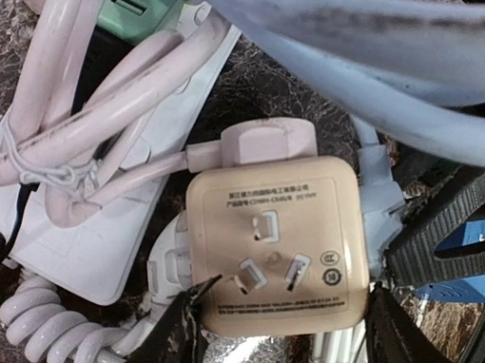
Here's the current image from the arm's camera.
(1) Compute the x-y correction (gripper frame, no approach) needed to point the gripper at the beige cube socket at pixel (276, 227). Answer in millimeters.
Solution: 5 mm to the left, 23 mm up
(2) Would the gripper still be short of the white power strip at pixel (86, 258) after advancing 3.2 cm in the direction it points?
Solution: No
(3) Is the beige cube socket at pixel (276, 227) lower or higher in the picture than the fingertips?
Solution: Higher
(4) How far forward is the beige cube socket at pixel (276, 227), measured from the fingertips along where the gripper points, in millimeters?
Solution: Around 14 mm
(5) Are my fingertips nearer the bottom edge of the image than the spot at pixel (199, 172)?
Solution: Yes
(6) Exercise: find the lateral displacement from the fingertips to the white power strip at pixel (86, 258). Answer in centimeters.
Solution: 8.2 cm to the left
